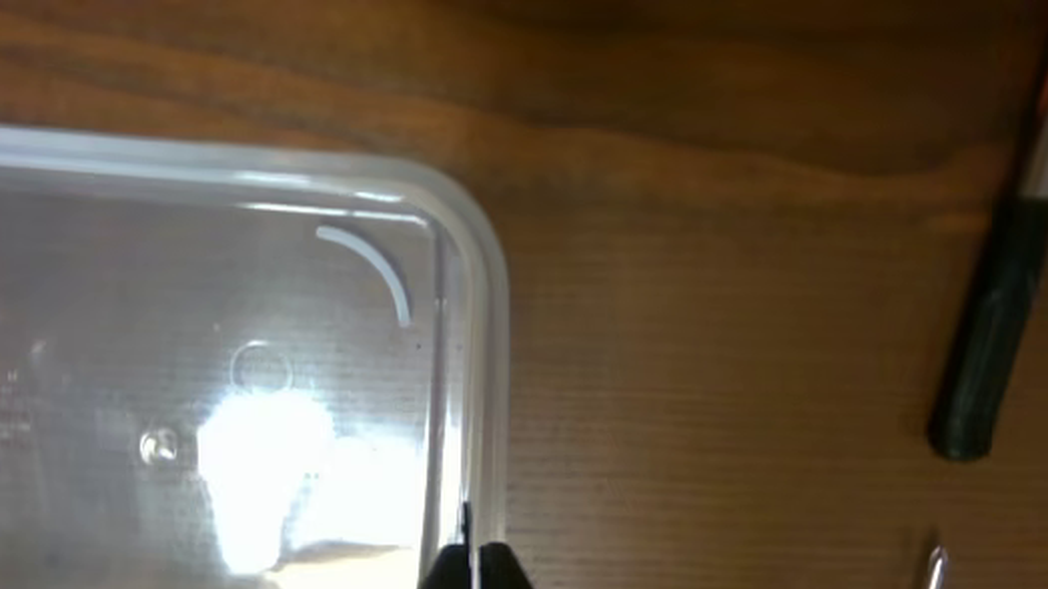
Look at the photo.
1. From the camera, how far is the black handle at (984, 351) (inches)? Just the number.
7.8
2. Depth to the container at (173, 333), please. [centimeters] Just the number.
20.0
